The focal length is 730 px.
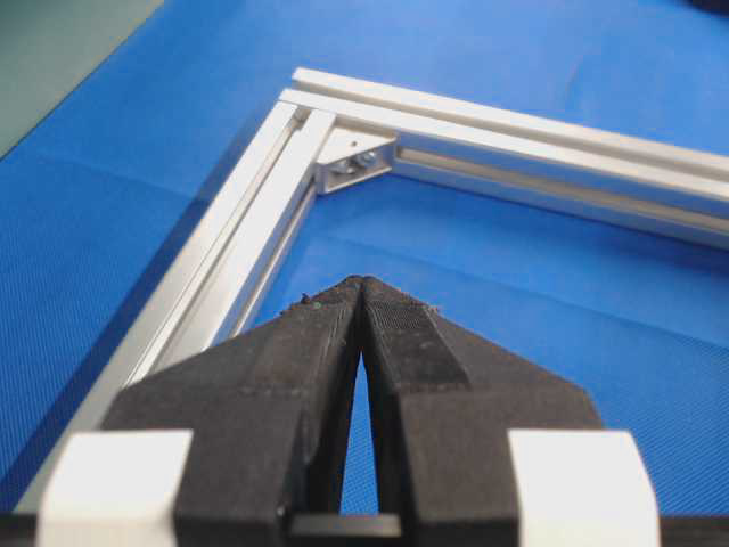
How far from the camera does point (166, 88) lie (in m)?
0.392

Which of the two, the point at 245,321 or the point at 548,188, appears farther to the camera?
the point at 548,188

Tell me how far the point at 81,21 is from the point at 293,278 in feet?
0.810

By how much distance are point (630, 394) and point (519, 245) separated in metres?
0.082

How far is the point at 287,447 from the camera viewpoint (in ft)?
0.223

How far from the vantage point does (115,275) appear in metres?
0.301

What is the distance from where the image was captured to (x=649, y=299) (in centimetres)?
30.3

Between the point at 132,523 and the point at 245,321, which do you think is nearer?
the point at 132,523

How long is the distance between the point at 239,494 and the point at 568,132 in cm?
30.3

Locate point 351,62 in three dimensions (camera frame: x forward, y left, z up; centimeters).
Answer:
(41.7, 0.0, 11.9)

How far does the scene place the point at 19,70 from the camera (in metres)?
0.399

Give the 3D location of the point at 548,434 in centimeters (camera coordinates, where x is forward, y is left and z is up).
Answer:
(6.9, -1.9, -1.6)

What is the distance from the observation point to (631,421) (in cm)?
26.3

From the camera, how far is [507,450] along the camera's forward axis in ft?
0.221

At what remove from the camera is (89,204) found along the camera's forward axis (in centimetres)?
32.9

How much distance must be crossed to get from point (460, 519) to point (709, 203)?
29.6cm

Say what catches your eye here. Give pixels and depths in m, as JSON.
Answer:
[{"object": "frame corner bracket", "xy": [354, 163], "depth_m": 0.338}]

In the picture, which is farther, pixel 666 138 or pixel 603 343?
pixel 666 138
